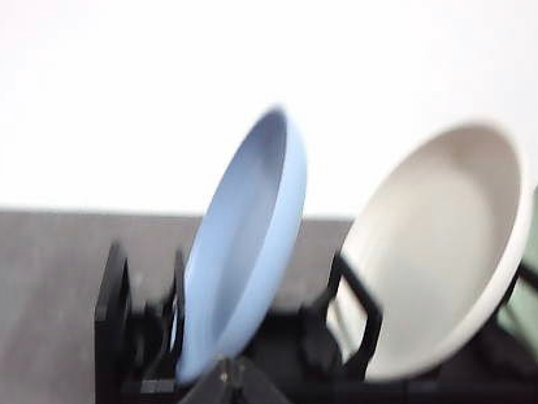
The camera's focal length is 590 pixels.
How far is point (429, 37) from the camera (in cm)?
72.4
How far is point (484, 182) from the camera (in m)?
0.432
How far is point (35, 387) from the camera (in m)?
0.420
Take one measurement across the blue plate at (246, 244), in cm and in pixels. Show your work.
Actual size ≈ 18.7 cm
Opposite edges: (190, 381), (292, 120)
Apparent size = √((292 - 190)² + (381 - 120)²) = 280 px
